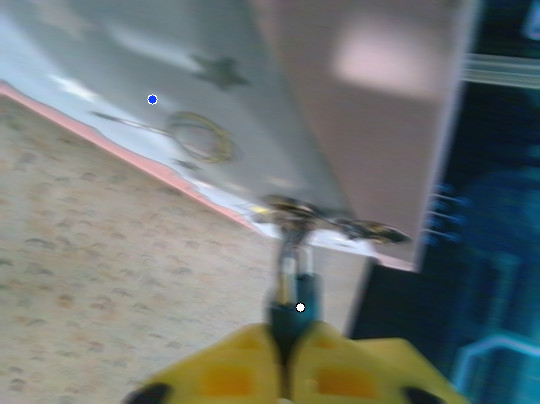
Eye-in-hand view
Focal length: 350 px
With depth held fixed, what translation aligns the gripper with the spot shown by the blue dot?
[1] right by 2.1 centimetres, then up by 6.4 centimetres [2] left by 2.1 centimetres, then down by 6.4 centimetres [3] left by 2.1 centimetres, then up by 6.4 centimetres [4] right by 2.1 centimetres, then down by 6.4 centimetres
[3] left by 2.1 centimetres, then up by 6.4 centimetres
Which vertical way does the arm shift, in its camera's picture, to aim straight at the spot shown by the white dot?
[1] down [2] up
[2] up
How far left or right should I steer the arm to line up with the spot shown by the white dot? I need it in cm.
right by 0.3 centimetres
